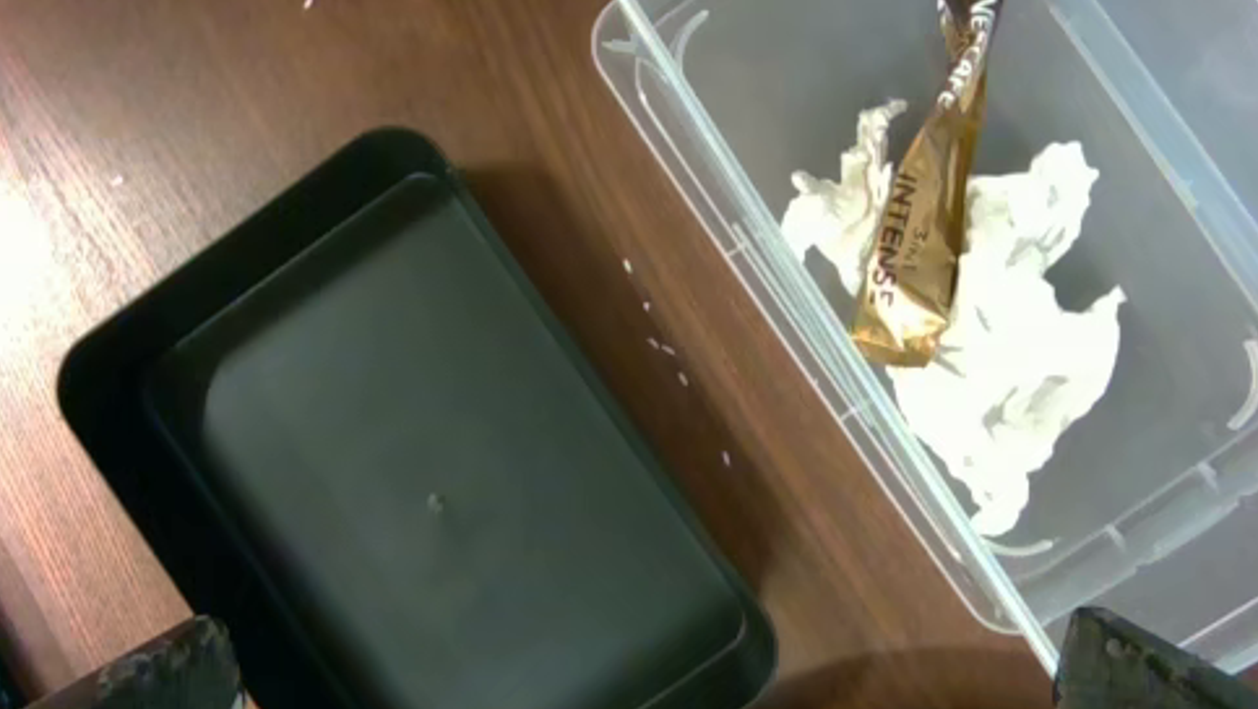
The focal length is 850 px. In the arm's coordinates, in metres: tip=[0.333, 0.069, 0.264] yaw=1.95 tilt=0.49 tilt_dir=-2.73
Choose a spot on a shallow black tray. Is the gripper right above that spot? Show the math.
Shallow black tray: pixel (368, 449)
Spot straight below the gripper: (664, 460)
Gap right in the image ≈ -0.130 m
Gap up in the image ≈ 0.002 m
Image right, in the arm's axes = (cos(yaw), sin(yaw)) = (cos(1.95), sin(1.95)) = (-0.370, 0.929)
Image up, in the arm's axes = (-sin(yaw), cos(yaw)) = (-0.929, -0.370)
Move = gap right * image right + gap up * image up = -0.130 * (-0.370, 0.929) + 0.002 * (-0.929, -0.370) = (0.046, -0.122) m
Target = tip + move = (0.333, 0.069) + (0.046, -0.122) = (0.379, -0.053) m
Length of the move = sqrt(0.046^2 + (-0.122)^2) = 0.130 m
Lined up (within 0.02 m)? 0.130 >= 0.02, so no
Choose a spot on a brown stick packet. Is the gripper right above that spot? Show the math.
Brown stick packet: pixel (905, 301)
Spot straight below the gripper: (664, 460)
Gap right in the image ≈ 0.094 m
Gap up in the image ≈ 0.066 m
Image right, in the arm's axes = (cos(yaw), sin(yaw)) = (cos(1.95), sin(1.95)) = (-0.370, 0.929)
Image up, in the arm's axes = (-sin(yaw), cos(yaw)) = (-0.929, -0.370)
Move = gap right * image right + gap up * image up = 0.094 * (-0.370, 0.929) + 0.066 * (-0.929, -0.370) = (-0.096, 0.063) m
Target = tip + move = (0.333, 0.069) + (-0.096, 0.063) = (0.237, 0.132) m
Length of the move = sqrt((-0.096)^2 + 0.063^2) = 0.115 m
Lined up (within 0.02 m)? 0.115 >= 0.02, so no
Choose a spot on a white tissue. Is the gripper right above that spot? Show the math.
White tissue: pixel (1014, 381)
Spot straight below the gripper: (664, 460)
Gap right in the image ≈ 0.141 m
Gap up in the image ≈ 0.035 m
Image right, in the arm's axes = (cos(yaw), sin(yaw)) = (cos(1.95), sin(1.95)) = (-0.370, 0.929)
Image up, in the arm's axes = (-sin(yaw), cos(yaw)) = (-0.929, -0.370)
Move = gap right * image right + gap up * image up = 0.141 * (-0.370, 0.929) + 0.035 * (-0.929, -0.370) = (-0.085, 0.118) m
Target = tip + move = (0.333, 0.069) + (-0.085, 0.118) = (0.248, 0.187) m
Length of the move = sqrt((-0.085)^2 + 0.118^2) = 0.145 m
Lined up (within 0.02 m)? 0.145 >= 0.02, so no
